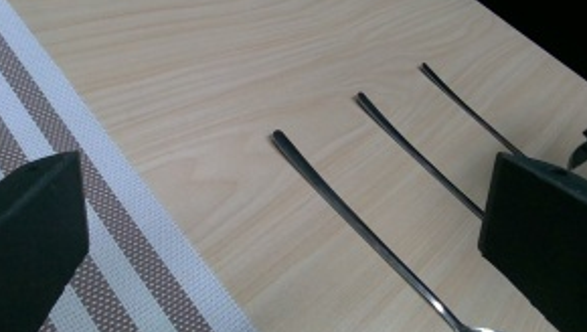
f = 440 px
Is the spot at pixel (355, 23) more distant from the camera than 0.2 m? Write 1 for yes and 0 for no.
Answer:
1
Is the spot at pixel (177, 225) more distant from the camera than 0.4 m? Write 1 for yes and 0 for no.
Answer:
0
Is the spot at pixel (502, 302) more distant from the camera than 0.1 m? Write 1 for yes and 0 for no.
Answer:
1
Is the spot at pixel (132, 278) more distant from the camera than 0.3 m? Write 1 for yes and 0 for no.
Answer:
0
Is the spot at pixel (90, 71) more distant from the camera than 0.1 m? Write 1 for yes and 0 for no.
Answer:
1
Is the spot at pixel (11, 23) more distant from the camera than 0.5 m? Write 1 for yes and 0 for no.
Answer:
0
